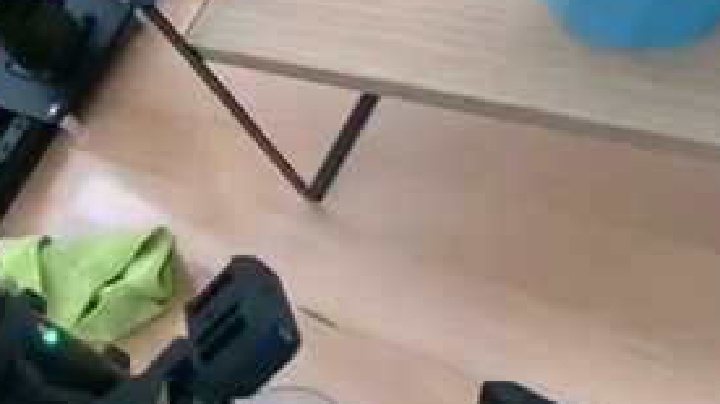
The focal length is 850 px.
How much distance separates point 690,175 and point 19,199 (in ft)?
1.503

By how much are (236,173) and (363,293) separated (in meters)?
0.136

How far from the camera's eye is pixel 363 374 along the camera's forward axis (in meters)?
0.439

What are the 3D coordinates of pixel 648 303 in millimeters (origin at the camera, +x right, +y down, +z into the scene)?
(130, 47, 404)

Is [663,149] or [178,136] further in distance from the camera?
[178,136]

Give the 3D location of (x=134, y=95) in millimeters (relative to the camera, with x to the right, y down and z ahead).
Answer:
(-171, -80, 630)

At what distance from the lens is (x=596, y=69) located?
0.302 meters

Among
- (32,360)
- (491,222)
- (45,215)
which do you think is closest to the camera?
(32,360)

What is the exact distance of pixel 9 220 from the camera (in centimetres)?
61.4

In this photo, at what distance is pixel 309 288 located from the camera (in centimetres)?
48.1

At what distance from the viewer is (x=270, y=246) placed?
1.665ft

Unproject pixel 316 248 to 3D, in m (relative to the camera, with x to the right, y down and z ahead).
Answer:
(-0.026, 0.027, 0.493)

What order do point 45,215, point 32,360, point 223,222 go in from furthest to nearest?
point 45,215, point 223,222, point 32,360

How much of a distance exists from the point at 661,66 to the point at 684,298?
0.145 meters

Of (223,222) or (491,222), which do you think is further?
(223,222)

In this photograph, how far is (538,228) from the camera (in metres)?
0.446

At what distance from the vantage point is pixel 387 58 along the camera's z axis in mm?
341

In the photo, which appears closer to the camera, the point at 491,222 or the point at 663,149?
the point at 663,149

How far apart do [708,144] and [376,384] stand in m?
0.217

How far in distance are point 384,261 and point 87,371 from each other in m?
0.215

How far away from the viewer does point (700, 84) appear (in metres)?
0.284

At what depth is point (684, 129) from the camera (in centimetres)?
27.9

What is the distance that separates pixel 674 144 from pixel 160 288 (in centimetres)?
31.9
